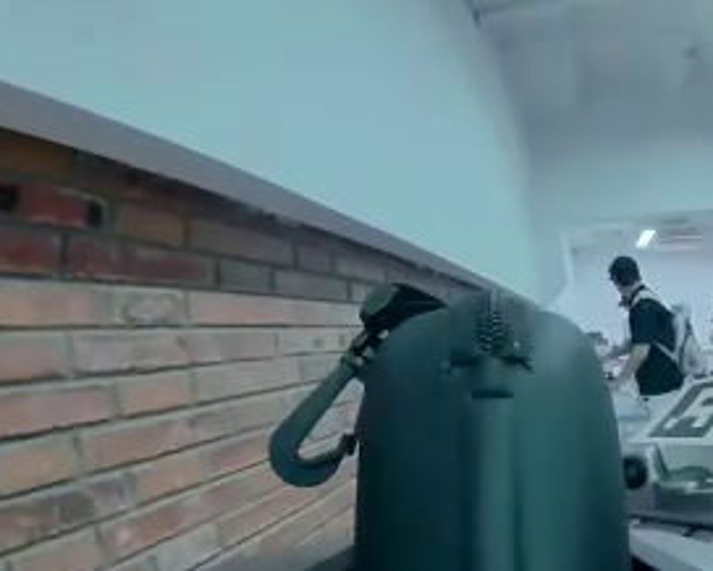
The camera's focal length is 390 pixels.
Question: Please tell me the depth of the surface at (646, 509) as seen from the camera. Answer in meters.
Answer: 0.14 m

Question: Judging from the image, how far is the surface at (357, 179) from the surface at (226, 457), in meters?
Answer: 0.55 m

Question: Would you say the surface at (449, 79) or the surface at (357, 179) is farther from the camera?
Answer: the surface at (449, 79)

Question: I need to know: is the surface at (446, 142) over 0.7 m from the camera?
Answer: yes

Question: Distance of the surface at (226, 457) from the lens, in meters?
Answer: 0.62 m

